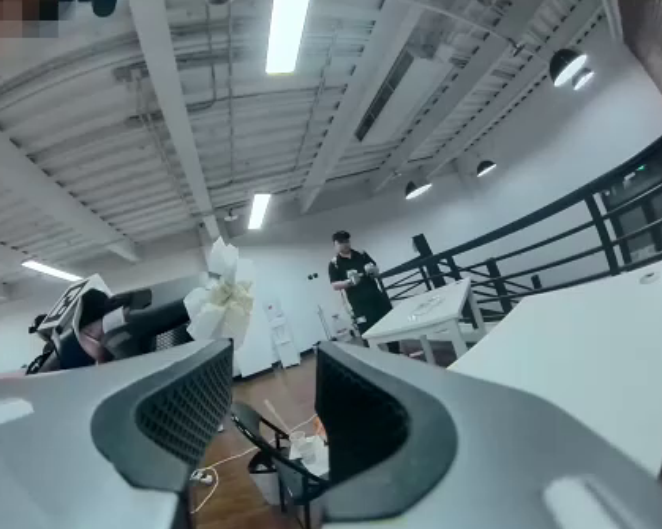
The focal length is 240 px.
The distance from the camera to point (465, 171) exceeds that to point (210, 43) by 4.81 m.
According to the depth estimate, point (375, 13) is 1.35 m from the camera.
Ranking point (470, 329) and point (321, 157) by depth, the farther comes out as point (321, 157).
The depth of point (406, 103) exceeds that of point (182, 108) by 1.17 m.
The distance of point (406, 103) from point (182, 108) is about 2.31 m.
